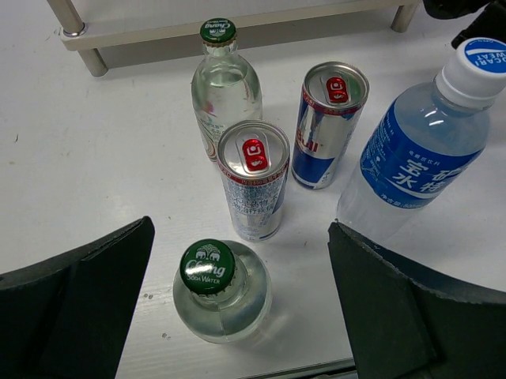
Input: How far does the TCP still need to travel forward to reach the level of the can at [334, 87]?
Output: About 138 mm
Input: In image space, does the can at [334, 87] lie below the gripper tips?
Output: No
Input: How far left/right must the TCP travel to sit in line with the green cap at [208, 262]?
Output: 14 mm to the left
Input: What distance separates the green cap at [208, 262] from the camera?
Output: About 146 mm
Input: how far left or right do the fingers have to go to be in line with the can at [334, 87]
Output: 70 mm to the right
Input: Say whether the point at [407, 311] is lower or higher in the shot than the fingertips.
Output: Lower
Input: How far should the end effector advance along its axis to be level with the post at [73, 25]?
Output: About 316 mm
